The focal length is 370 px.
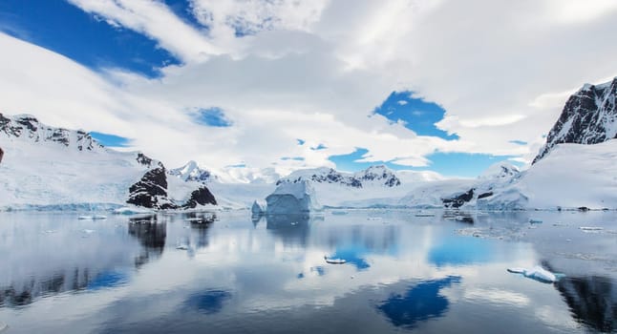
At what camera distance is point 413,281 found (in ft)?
54.1

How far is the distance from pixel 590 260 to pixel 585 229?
70.9 ft

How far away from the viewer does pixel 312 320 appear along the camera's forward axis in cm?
1141

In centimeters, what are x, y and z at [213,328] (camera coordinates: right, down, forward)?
(-273, 465, 1061)

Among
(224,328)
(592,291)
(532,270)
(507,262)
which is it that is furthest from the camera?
(507,262)

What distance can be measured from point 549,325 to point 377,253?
44.9 feet

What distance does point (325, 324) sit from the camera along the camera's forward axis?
10992 mm

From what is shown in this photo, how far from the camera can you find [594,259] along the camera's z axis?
67.9ft

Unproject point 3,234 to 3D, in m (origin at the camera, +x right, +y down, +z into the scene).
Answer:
(-27.81, 6.14, 33.62)

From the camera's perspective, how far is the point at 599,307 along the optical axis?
483 inches

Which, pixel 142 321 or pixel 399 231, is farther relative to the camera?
pixel 399 231

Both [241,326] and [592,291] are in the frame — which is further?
[592,291]

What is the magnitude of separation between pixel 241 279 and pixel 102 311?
19.9 feet

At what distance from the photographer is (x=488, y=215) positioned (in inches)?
3024

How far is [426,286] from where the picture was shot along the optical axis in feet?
50.8

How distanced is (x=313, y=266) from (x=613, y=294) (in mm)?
12657

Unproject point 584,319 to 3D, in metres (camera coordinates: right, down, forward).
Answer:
(8.47, 4.68, 11.34)

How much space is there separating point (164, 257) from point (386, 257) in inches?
536

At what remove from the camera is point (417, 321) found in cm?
1129

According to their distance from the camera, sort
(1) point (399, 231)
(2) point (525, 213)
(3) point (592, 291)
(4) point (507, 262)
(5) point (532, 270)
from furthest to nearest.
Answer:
(2) point (525, 213), (1) point (399, 231), (4) point (507, 262), (5) point (532, 270), (3) point (592, 291)

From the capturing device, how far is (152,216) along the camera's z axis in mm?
77312

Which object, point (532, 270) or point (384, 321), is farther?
point (532, 270)

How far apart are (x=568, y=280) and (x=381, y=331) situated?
10897 mm
